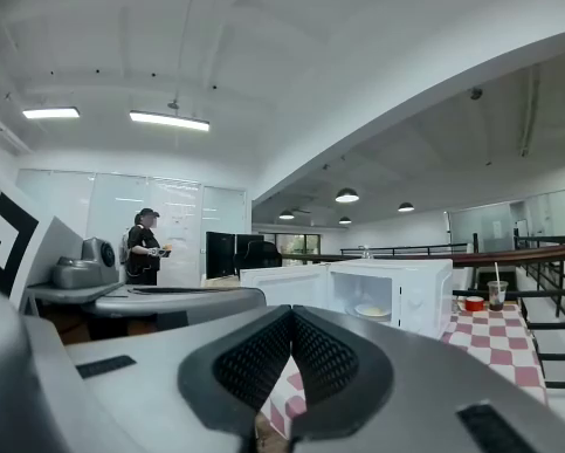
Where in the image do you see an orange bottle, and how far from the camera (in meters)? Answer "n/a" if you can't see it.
n/a
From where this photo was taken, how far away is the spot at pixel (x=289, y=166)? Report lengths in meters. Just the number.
2.58
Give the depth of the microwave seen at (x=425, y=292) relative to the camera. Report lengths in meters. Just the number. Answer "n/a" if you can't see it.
0.36
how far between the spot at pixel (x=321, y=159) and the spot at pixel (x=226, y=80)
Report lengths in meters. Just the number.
2.15
